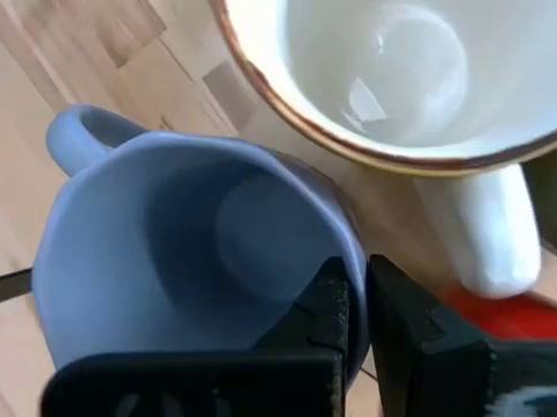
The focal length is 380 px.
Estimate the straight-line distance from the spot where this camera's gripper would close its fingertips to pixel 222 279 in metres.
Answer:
0.070

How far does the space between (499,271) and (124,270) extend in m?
0.111

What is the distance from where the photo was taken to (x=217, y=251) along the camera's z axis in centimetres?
16.2

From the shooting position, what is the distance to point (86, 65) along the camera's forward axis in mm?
270

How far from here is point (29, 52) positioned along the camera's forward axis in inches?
10.98

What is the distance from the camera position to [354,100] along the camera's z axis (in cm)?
19.2

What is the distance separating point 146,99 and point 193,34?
0.173 feet

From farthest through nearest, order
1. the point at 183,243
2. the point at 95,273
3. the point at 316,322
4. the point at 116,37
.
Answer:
the point at 116,37 → the point at 183,243 → the point at 95,273 → the point at 316,322

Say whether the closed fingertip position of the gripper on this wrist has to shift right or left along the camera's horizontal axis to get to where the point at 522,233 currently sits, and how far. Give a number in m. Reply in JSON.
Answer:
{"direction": "right", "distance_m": 0.035}

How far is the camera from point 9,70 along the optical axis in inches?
11.16

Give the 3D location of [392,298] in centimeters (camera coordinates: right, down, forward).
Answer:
(2.3, 1.8, 7.5)

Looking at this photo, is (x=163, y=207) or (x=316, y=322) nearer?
(x=316, y=322)

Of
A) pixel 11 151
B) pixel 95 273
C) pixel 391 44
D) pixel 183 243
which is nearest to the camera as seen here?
pixel 95 273

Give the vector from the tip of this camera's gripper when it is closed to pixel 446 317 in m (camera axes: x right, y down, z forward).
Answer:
(0.008, 0.001, -0.042)

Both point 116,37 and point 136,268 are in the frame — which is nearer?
point 136,268

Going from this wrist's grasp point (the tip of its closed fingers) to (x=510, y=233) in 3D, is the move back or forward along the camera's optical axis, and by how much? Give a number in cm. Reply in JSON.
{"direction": "back", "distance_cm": 2.4}

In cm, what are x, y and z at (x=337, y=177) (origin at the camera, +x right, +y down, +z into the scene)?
(3.1, -1.6, 19.5)

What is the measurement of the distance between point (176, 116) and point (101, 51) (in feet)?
0.227

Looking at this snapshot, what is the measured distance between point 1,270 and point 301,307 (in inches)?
12.04

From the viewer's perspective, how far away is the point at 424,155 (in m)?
0.072

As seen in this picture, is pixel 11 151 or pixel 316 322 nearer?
pixel 316 322

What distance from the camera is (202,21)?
249mm

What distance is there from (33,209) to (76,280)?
21.3cm

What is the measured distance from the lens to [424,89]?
182 mm

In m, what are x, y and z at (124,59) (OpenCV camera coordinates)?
(-0.102, -0.100, 0.263)

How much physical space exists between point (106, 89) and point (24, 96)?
63mm

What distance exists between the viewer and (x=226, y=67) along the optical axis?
248mm
